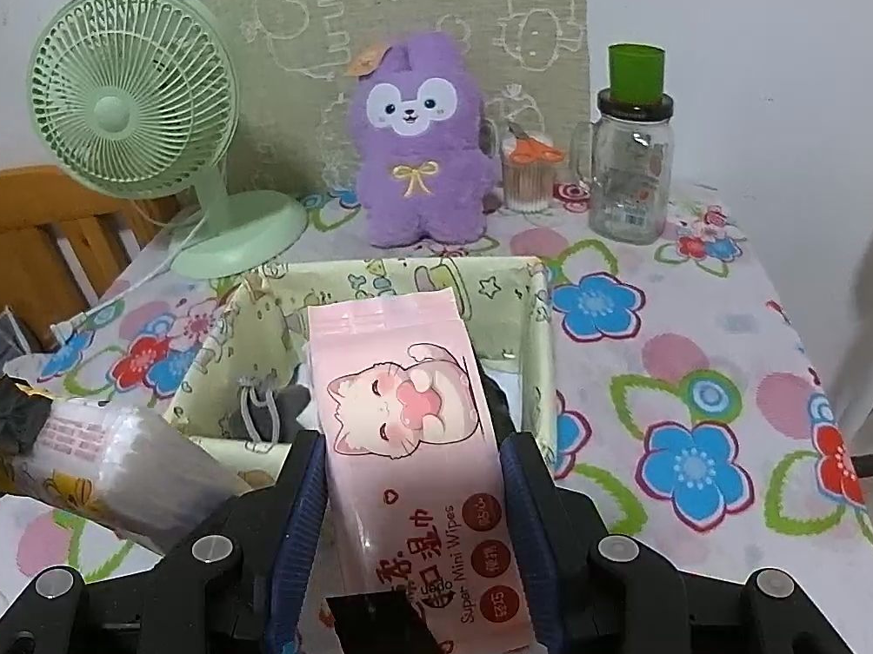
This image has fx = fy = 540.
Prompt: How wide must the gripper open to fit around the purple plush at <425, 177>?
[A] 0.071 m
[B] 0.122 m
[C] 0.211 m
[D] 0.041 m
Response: [B]

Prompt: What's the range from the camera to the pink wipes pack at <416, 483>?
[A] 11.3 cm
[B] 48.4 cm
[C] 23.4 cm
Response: [A]

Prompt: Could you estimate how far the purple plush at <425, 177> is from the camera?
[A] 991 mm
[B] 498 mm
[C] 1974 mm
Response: [B]

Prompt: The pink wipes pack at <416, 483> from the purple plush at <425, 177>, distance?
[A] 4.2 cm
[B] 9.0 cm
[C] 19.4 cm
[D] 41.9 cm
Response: [D]

